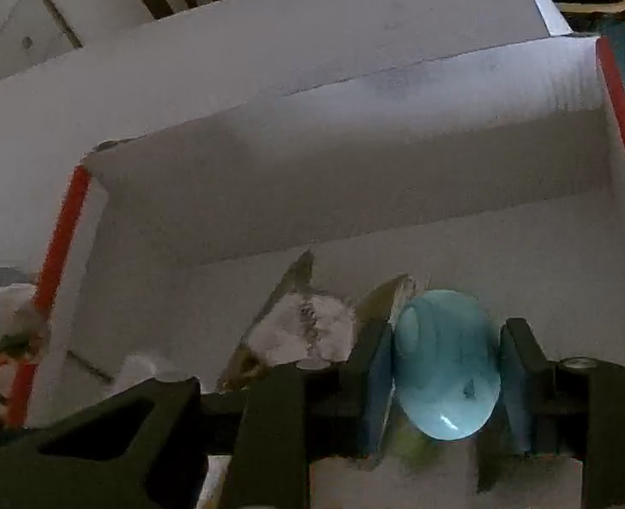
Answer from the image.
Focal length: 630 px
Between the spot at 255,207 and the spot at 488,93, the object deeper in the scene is the spot at 255,207.
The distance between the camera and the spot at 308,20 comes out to 0.508 metres.
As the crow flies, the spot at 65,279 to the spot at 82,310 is 0.018 metres.
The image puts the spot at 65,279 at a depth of 0.302 metres.
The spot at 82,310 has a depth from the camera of 0.309 metres.
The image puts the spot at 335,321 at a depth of 0.299 metres.
